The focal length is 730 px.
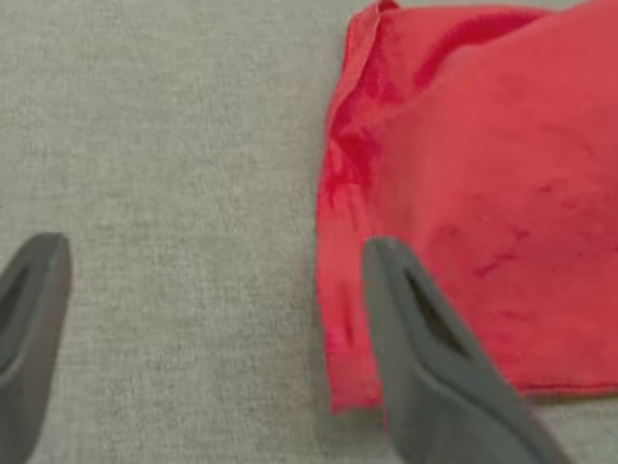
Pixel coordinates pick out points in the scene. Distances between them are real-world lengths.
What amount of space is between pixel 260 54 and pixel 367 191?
10.3 centimetres

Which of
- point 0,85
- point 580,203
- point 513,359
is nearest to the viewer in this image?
point 513,359

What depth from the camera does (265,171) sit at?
0.837ft

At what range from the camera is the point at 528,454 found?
0.07m

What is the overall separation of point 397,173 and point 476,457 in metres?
0.17

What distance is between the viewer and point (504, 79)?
0.25 m

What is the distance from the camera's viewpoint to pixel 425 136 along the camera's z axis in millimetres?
233

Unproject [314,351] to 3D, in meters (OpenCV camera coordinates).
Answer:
(0.001, 0.033, 0.205)

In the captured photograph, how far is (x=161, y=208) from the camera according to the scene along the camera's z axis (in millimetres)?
231

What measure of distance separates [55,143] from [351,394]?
5.56 inches

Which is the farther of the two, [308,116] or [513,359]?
[308,116]

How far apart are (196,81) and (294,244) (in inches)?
3.79

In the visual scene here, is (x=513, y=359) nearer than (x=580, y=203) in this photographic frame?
Yes

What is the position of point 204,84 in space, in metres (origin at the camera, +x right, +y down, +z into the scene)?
(-0.042, -0.060, 0.289)

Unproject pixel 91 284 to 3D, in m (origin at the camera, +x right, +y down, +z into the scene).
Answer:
(-0.063, 0.015, 0.204)

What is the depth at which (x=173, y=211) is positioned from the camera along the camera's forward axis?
23.1 centimetres

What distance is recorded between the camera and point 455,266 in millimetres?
201

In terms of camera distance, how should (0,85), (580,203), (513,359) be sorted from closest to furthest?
(513,359) → (580,203) → (0,85)

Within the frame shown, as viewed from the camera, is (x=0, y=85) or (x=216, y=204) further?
(x=0, y=85)

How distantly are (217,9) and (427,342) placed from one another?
28.8 centimetres

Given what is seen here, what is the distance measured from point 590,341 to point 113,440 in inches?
5.27

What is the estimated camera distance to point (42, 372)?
86 millimetres

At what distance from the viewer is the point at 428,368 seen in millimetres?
83
